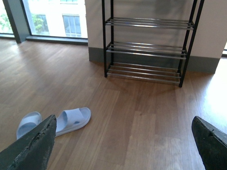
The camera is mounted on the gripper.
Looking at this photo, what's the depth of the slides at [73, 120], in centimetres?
about 71.5 centimetres
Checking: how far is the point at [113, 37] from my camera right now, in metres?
about 1.120 metres
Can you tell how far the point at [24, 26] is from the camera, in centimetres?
about 160.9 centimetres
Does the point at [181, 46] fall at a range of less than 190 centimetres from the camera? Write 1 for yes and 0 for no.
1
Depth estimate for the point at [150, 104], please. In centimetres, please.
about 85.5 centimetres
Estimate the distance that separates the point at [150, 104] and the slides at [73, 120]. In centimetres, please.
about 39.6 centimetres
